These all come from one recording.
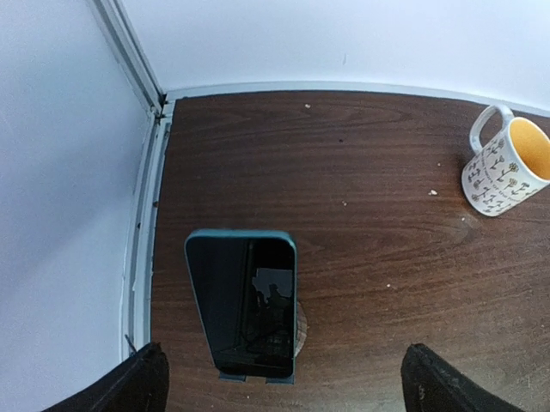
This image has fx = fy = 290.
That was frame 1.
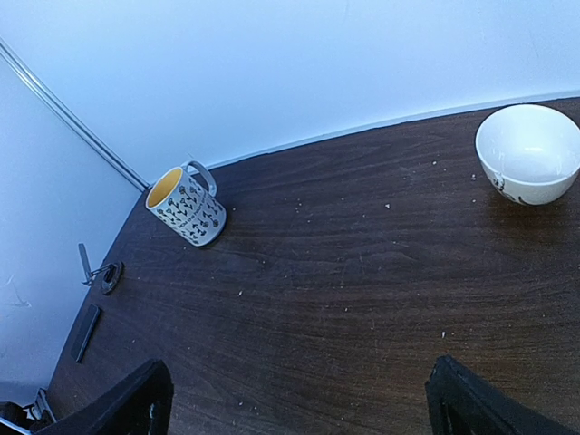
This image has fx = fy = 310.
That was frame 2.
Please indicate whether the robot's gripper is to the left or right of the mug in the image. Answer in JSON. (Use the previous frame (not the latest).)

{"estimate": "left"}

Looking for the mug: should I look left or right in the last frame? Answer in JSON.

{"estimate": "left"}

